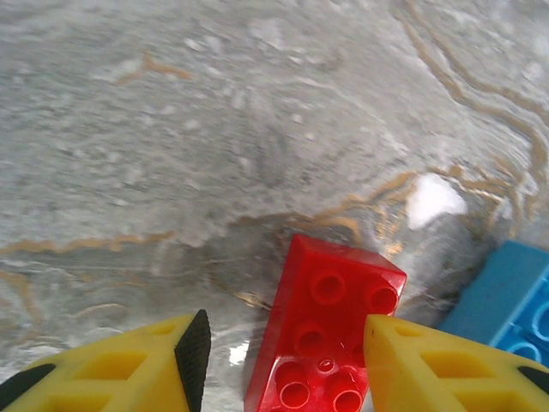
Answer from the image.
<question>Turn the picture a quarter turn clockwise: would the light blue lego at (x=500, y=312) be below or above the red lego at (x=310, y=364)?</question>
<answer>Below</answer>
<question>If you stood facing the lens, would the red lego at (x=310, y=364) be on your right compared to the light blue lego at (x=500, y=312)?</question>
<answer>Yes</answer>
